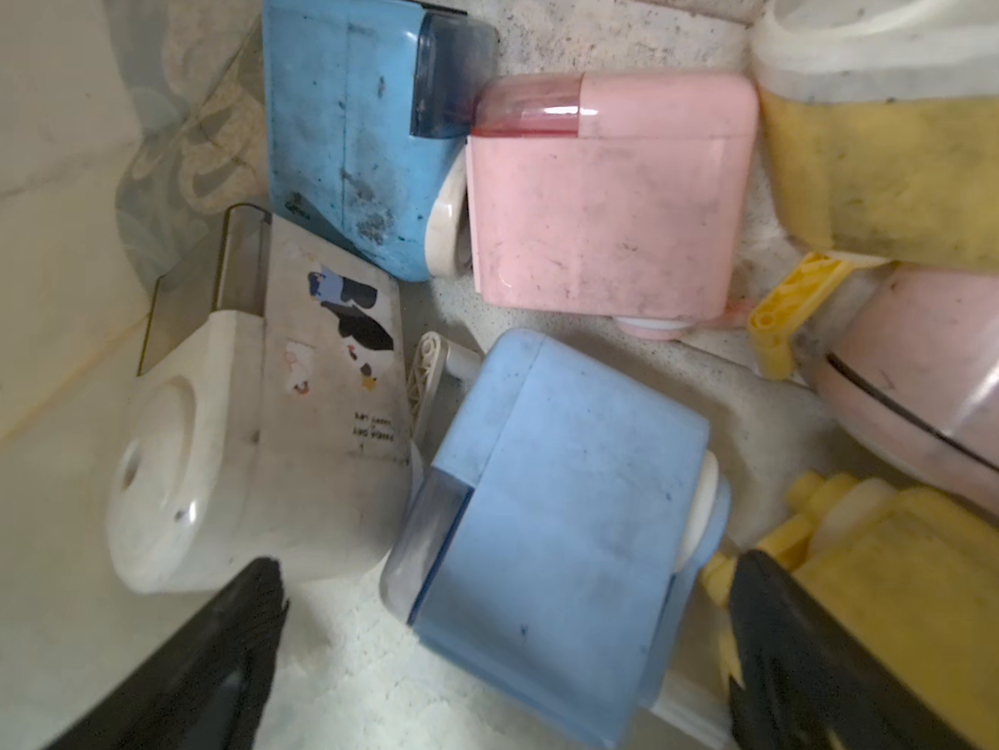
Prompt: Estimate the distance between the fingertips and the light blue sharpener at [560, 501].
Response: 32 mm

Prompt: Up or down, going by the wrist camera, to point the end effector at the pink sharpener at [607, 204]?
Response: Up

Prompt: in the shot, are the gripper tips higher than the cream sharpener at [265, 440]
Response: No

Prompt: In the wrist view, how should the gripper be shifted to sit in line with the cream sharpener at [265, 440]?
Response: Left: 56 mm and up: 9 mm

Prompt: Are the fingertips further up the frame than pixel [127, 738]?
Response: Yes

